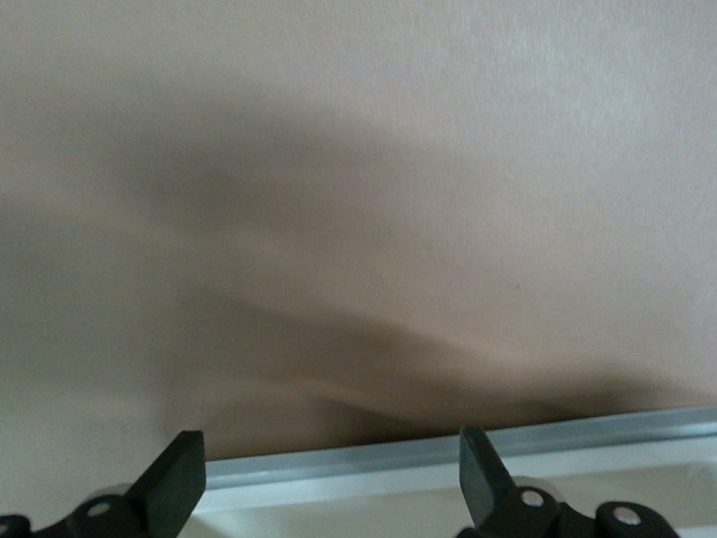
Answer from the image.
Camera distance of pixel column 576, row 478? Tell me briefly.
Pixel column 576, row 478 is at a depth of 18.7 cm.

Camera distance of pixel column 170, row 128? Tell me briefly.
Pixel column 170, row 128 is at a depth of 16.1 cm.

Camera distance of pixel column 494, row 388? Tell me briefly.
Pixel column 494, row 388 is at a depth of 19.5 cm.

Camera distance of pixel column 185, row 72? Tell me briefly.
Pixel column 185, row 72 is at a depth of 15.3 cm.

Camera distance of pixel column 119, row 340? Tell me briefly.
Pixel column 119, row 340 is at a depth of 19.7 cm.

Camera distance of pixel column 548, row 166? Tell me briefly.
Pixel column 548, row 166 is at a depth of 15.9 cm.

